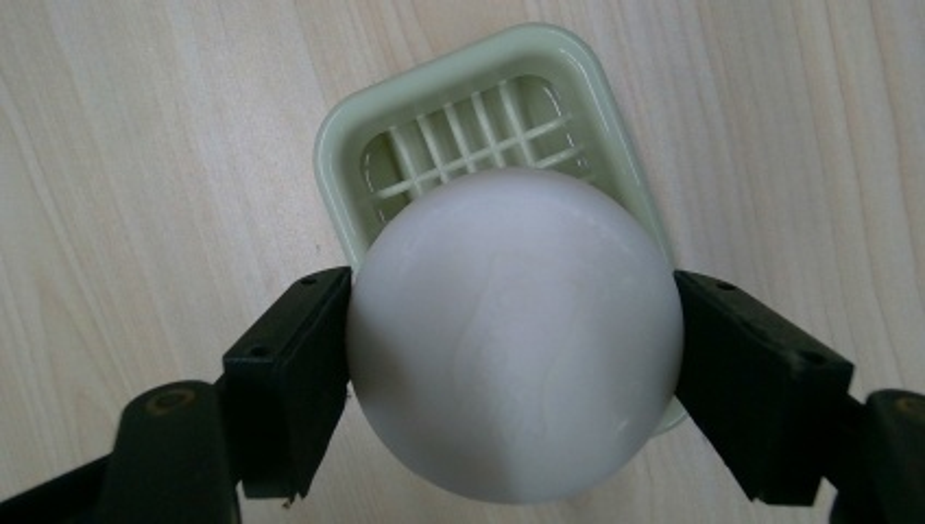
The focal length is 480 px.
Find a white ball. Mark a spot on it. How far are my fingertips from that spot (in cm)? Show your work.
Where the fingertips would meet: at (499, 289), depth ~ 11.2 cm
White ball: at (513, 332), depth ~ 7.4 cm
Forward = object depth - fingertip depth = 7.4 - 11.2 = -3.8 cm
Right of the fingertips ~ -0.1 cm
Down from the fingertips ~ 0.5 cm
Distance = sqrt(forward**2 + right**2 + down**2) = sqrt((-3.8)**2 + (-0.1)**2 + 0.5**2) = 3.8 cm
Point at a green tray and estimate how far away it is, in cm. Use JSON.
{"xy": [361, 140], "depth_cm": 14.1}
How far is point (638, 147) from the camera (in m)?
0.161
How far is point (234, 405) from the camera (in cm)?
6.4
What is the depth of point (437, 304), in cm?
7.4
